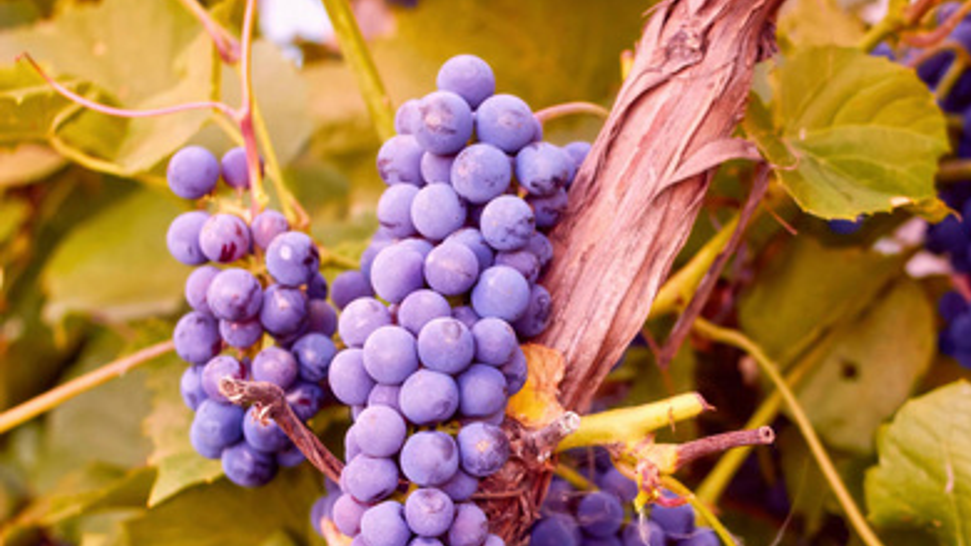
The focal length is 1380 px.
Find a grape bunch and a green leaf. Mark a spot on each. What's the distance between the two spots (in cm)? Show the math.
Grape bunch: at (444, 350), depth ≈ 33.8 cm
Green leaf: at (850, 133), depth ≈ 44.7 cm
Difference across the image ≈ 14.1 cm
Depth difference = 44.7 - 33.8 = 10.9 cm
Total distance = sqrt(difference across the image^2 + depth difference^2) = sqrt(14.1^2 + 10.9^2) = 17.8 cm
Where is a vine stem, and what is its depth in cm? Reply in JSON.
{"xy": [810, 440], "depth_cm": 47.6}
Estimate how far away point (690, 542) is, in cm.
43.2
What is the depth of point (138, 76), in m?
0.575
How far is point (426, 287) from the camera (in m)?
0.355
